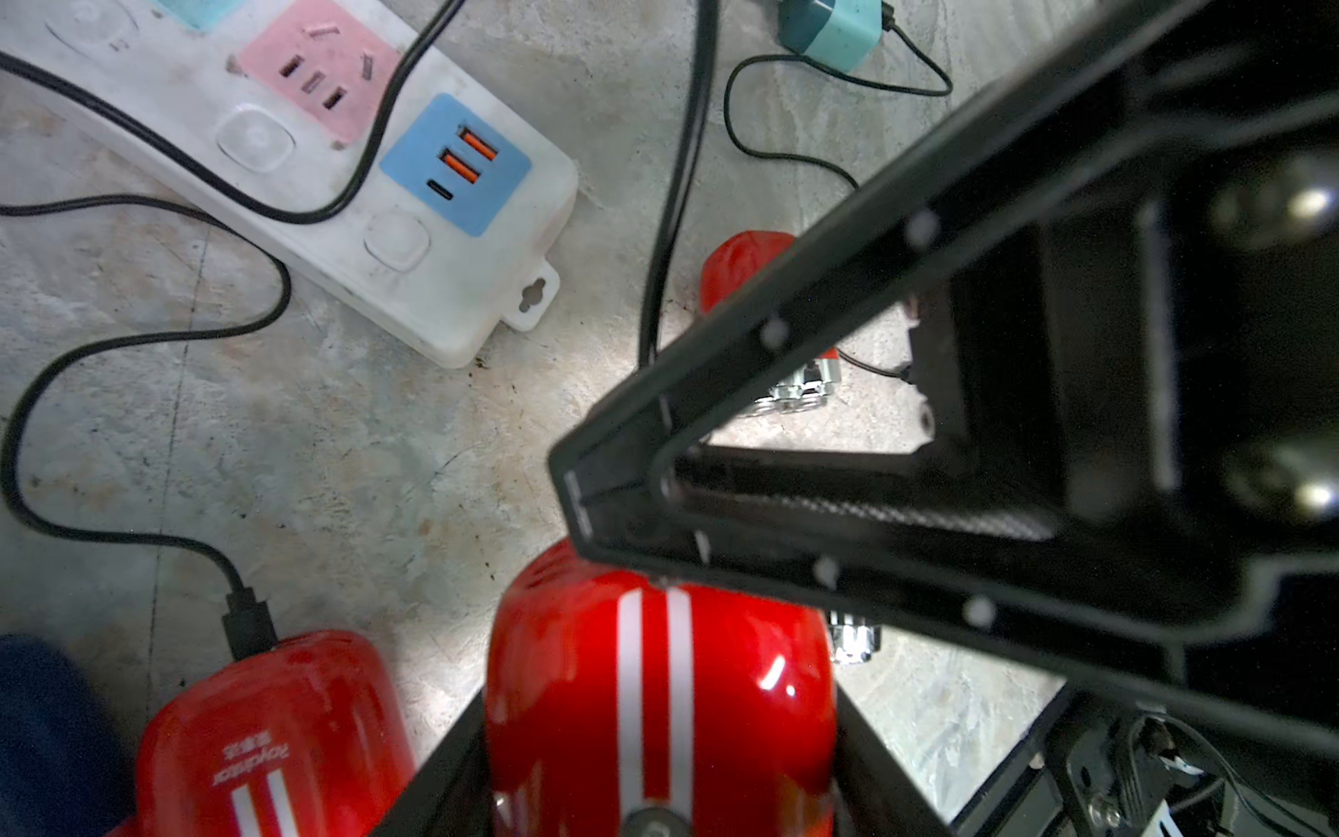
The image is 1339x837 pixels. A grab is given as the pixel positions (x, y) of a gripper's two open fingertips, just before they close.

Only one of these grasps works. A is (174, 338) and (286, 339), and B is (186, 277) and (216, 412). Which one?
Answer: B

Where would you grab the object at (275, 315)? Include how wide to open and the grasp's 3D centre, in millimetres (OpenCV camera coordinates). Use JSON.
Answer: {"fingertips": [[211, 294], [252, 382]], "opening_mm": 28, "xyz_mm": [-132, -26, 144]}

